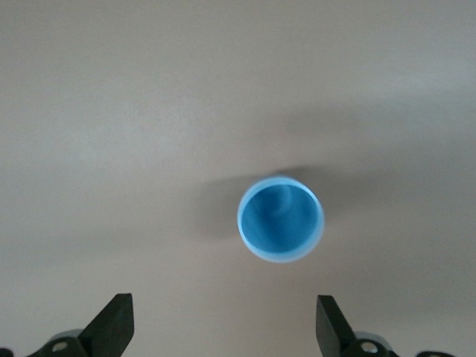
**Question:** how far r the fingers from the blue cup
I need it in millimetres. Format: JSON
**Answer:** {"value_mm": 233}

